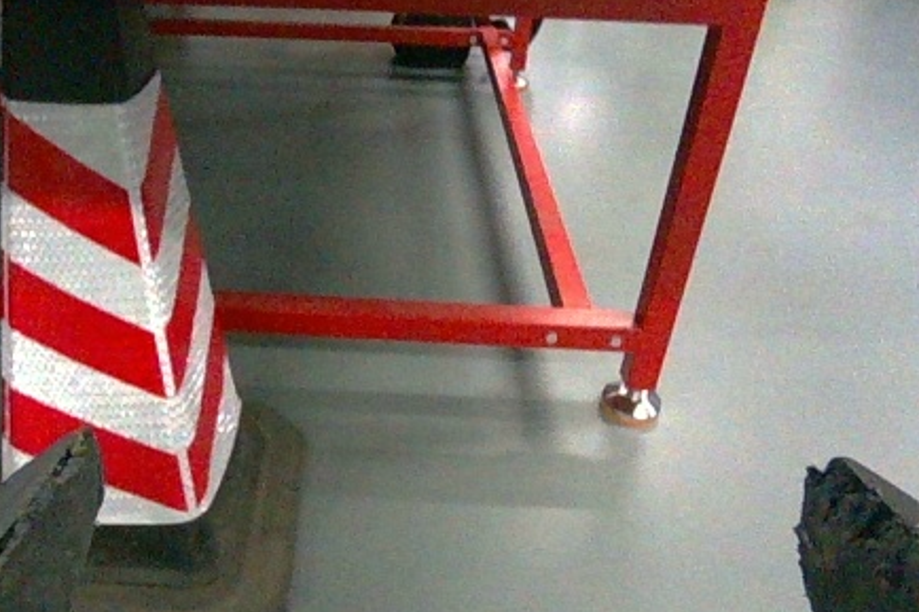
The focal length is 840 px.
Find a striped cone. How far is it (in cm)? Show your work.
Position in the image: (113, 342)
Opposite edges: (3, 231), (195, 231)
Size in the image = 195 − 3 = 192 px
Physical size ≈ 18.3 cm
Distance from the camera = focal length × physical size ÷ size in the image = 840 × 18.3 ÷ 192 = 80.1 cm
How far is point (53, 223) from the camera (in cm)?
70.5
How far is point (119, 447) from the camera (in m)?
0.796
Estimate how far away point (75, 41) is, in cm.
64.7
